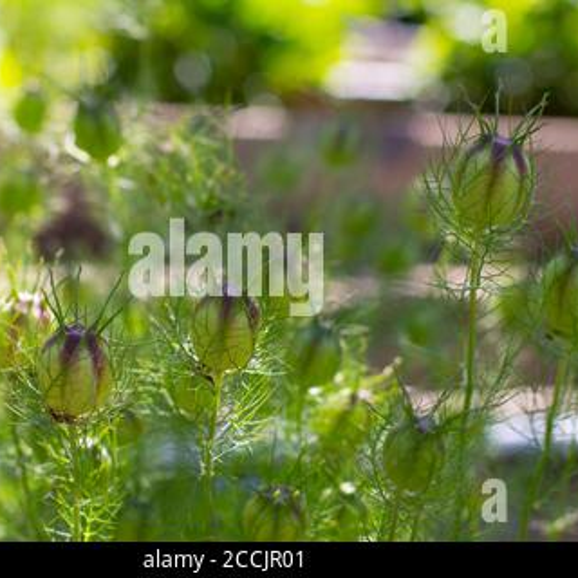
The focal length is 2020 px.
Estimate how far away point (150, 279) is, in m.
0.636
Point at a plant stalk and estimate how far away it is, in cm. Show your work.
Position in the image: (544, 448)
Edge pixels: (522, 539), (566, 358)
Size in pixels = √((566 − 522)² + (539 − 358)²) = 186 px
Real size ≈ 5.3 cm
Distance from the camera = focal length × real size ÷ size in pixels = 2020 × 5.3 ÷ 186 = 57.6 cm
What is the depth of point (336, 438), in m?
0.619
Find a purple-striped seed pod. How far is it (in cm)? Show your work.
Position in the image: (74, 372)
Edge pixels: (71, 421), (78, 326)
Size in pixels = √((78 − 71)² + (421 − 326)²) = 95 px
Real size ≈ 2.4 cm
Distance from the camera = focal length × real size ÷ size in pixels = 2020 × 2.4 ÷ 95 = 51.0 cm
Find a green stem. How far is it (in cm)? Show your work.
Position in the image: (470, 376)
Edge pixels: (456, 539), (477, 250)
Size in pixels = √((477 − 456)² + (539 − 250)²) = 290 px
Real size ≈ 7.6 cm
Distance from the camera = focal length × real size ÷ size in pixels = 2020 × 7.6 ÷ 290 = 52.9 cm
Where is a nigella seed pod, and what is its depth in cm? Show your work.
Position in the image: (492, 185)
Edge pixels: (477, 232), (504, 138)
Size in pixels = √((504 − 477)² + (232 − 138)²) = 98 px
Real size ≈ 2.5 cm
Distance from the camera = focal length × real size ÷ size in pixels = 2020 × 2.5 ÷ 98 = 51.5 cm
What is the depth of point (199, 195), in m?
0.676
